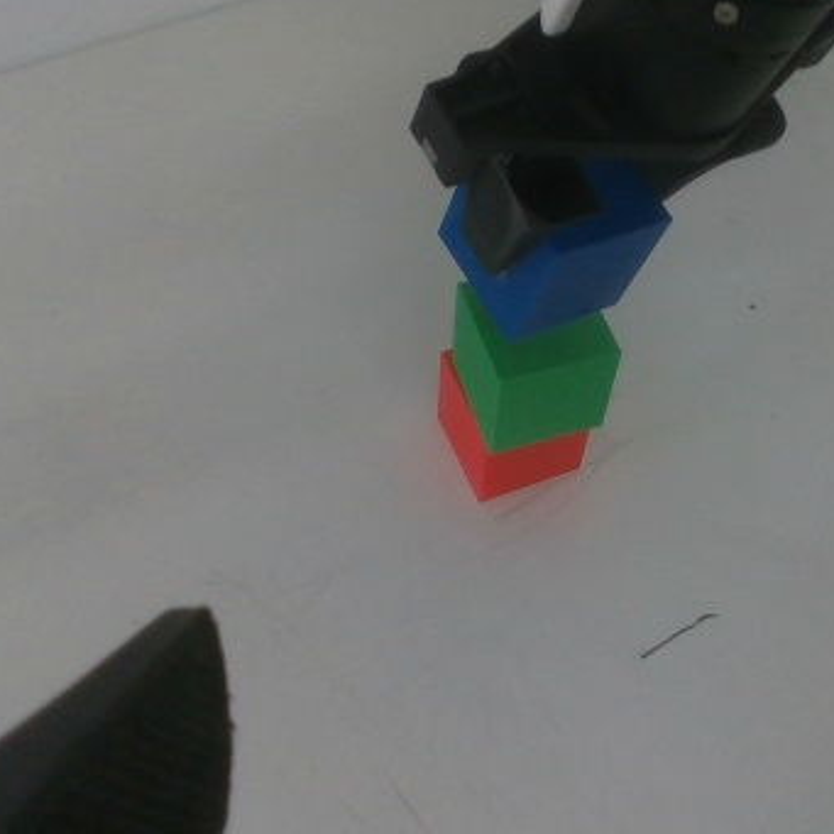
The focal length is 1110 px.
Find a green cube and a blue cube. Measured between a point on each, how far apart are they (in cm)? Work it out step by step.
Green cube: pixel (539, 380), depth ≈ 41.9 cm
Blue cube: pixel (571, 280), depth ≈ 36.0 cm
Difference across the image ≈ 3.3 cm
Depth difference = 41.9 − 36.0 = 5.9 cm
Straight-line distance = √(difference across the image² + depth difference²) = √(3.3² + 5.9²) = 6.8 cm
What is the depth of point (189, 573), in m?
0.47
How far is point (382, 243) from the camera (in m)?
0.59
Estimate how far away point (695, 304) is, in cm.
59.0
